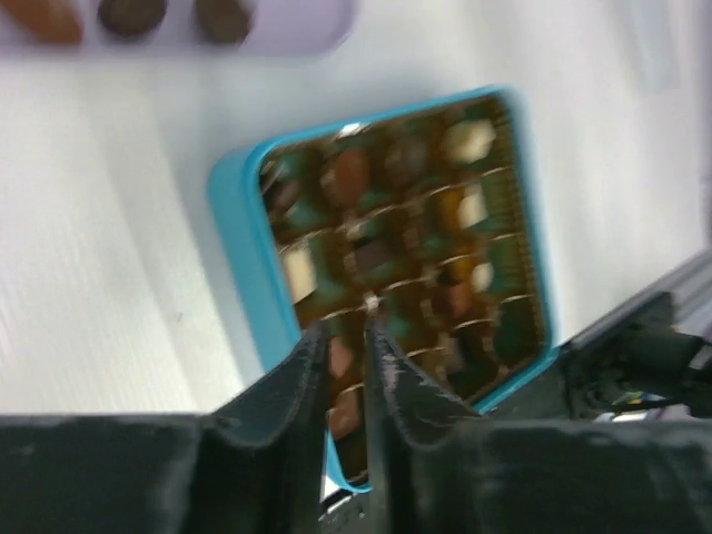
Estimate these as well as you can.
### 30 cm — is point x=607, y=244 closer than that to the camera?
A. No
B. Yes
A.

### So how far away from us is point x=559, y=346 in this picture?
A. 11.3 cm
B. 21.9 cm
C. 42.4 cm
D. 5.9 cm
C.

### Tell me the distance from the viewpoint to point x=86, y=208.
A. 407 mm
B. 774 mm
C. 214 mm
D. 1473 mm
C.

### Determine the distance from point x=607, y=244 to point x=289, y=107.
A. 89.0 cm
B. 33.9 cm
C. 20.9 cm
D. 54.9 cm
B.

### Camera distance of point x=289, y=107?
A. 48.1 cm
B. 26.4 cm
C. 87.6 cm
B.

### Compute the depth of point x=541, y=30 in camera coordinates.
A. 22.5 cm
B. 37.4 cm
B.

